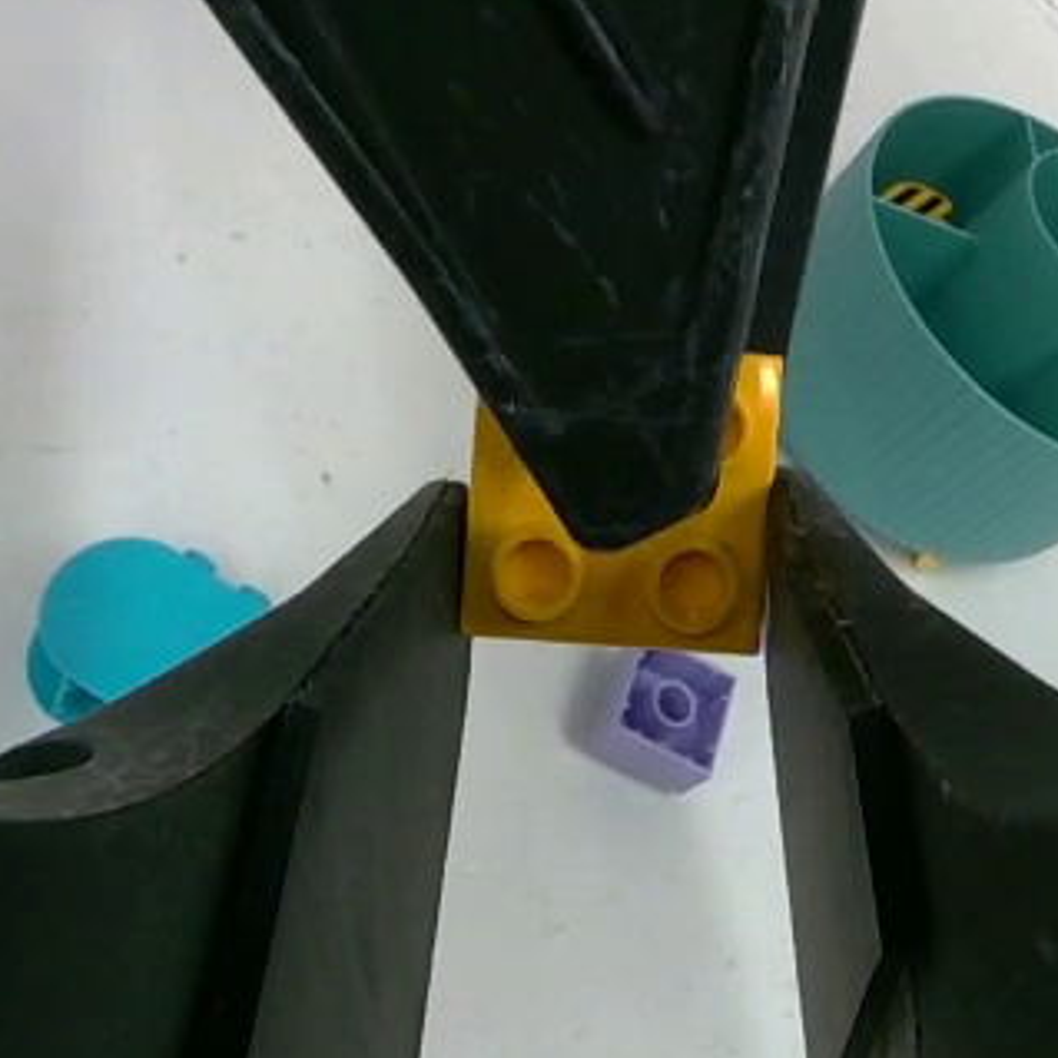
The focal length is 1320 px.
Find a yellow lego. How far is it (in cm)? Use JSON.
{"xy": [678, 592], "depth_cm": 13.5}
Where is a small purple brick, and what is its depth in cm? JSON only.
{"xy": [664, 708], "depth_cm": 36.9}
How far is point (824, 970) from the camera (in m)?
0.090
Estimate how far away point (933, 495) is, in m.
0.416
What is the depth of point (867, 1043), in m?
0.075
